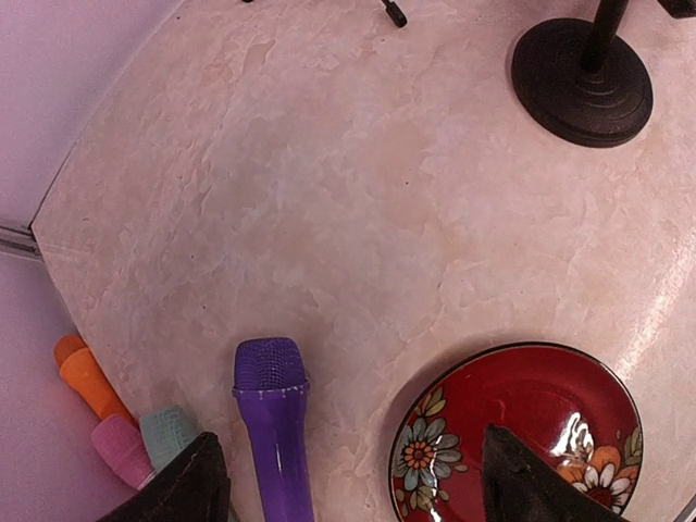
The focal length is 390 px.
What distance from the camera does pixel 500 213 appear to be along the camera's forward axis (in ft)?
0.766

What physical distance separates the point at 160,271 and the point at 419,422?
240 millimetres

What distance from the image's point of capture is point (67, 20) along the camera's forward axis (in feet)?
0.980

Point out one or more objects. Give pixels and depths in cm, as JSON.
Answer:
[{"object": "purple microphone", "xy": [272, 435], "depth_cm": 21.2}]

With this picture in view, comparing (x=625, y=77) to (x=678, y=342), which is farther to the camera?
(x=625, y=77)

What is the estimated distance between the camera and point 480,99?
9.83 inches

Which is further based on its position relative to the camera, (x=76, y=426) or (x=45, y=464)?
(x=76, y=426)

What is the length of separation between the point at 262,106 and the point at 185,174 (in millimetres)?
91

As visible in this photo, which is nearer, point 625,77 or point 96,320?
point 625,77

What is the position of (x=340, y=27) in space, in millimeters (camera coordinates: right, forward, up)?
(-7, 296, 206)

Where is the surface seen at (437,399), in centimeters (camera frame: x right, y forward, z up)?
(5.2, 21.1, -8.1)

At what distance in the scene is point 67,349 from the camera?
30.7 cm

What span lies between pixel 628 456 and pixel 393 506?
0.150m

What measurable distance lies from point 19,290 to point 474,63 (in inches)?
21.31

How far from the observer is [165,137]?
33.3cm

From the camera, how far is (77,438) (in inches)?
10.30

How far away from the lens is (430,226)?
24.5cm

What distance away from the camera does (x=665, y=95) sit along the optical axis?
206 mm
